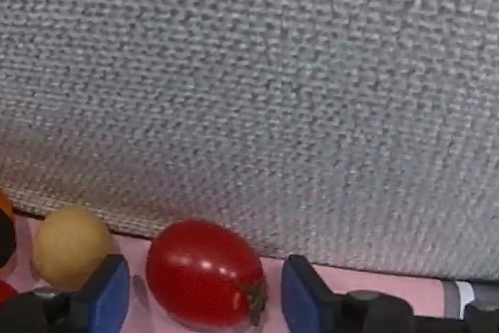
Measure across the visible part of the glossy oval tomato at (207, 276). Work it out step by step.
True span ≈ 3.2 cm
Edge pixels: (145, 276), (264, 276)
Apparent span = 264 - 145 = 119 px
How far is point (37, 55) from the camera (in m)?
0.141
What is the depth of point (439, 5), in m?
0.106
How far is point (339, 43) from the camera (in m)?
0.119
